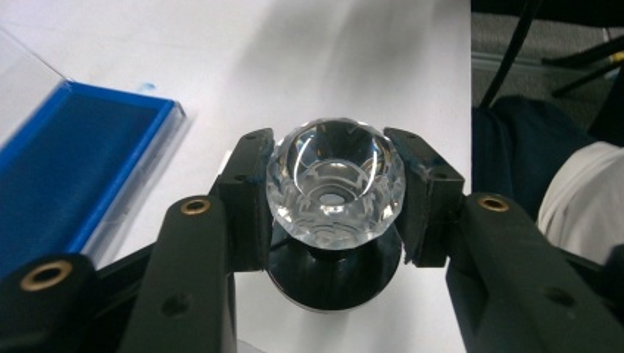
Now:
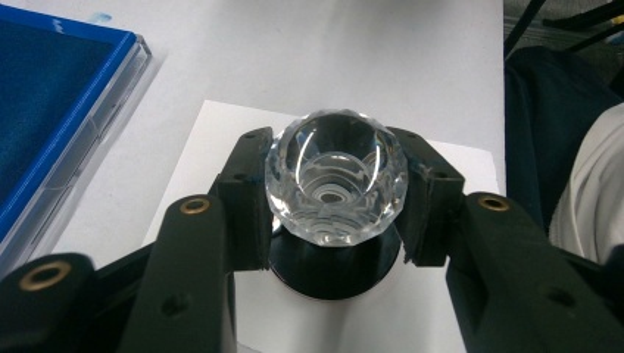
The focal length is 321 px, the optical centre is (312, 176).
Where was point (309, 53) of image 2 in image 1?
[310, 112]
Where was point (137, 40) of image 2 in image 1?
[175, 105]
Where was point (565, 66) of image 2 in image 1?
[540, 112]
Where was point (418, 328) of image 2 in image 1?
[396, 336]
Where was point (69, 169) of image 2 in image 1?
[122, 207]
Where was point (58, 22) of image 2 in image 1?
[116, 93]
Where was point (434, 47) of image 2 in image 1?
[413, 105]
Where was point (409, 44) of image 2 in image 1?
[392, 103]
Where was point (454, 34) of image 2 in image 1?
[429, 93]
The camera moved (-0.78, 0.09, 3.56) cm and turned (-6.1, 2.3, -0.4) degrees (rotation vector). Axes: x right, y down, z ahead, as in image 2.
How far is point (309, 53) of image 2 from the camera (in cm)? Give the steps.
In image 1: (310, 112)
Lens distortion: small
Corrected for the turn = (310, 112) rotated by (6.1, -2.3, 0.4) degrees = (297, 75)
Disparity in y = 75 − 53 = 22 px
Pixels from centre = 75 − 176 = -101 px
Depth = (focal length × move down − pixels from centre × move ahead) ÷ disparity = (321 × 0.09 − (-101) × 3.56) ÷ 22 = (28.89 − (-359.56)) ÷ 22 = 388.45 ÷ 22 = 17.7 cm
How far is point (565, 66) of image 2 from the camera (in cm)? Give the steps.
In image 1: (540, 112)
Lens distortion: small
Corrected for the turn = (540, 112) rotated by (6.1, -2.3, 0.4) degrees = (527, 79)
Disparity in x = 527 − 565 = -38 px
Pixels from centre = 527 − 312 = 215 px
Depth = (focal length × move right − pixels from centre × move ahead) ÷ disparity = (321 × (-0.78) − 215 × 3.56) ÷ (-38) = (-250.38 − 765.4) ÷ (-38) = -1015.78 ÷ (-38) = 26.7 cm
